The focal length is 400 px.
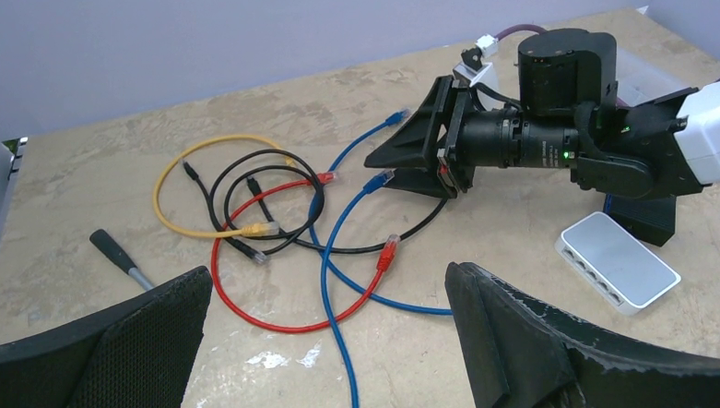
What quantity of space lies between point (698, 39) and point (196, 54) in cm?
88.1

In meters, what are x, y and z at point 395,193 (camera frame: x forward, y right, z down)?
(0.503, 0.044, -0.013)

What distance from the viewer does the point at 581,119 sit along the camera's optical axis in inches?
12.64

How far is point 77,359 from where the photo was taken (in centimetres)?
7.1

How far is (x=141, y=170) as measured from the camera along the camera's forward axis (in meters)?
0.539

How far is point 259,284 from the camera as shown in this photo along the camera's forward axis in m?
0.430

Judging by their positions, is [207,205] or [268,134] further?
[268,134]

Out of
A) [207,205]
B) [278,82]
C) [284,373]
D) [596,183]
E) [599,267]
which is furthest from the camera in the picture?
[278,82]

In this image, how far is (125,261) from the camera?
438 millimetres

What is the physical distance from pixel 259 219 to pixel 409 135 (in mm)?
207

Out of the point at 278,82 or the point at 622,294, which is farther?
the point at 278,82

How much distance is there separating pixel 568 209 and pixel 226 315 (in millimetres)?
415

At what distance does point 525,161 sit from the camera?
0.373 meters

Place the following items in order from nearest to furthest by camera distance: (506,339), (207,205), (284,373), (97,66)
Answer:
(506,339) → (284,373) → (207,205) → (97,66)

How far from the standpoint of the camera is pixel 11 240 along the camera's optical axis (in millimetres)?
472

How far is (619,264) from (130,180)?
59.9cm

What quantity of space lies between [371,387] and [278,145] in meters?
0.343

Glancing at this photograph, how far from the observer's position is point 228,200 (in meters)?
0.480

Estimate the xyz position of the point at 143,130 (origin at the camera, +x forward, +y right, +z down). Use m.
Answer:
(0.591, -0.327, -0.110)

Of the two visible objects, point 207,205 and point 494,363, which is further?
point 207,205

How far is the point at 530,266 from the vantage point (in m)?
0.436

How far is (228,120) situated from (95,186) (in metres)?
0.200

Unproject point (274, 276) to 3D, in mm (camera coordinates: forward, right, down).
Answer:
(436, -95, 80)
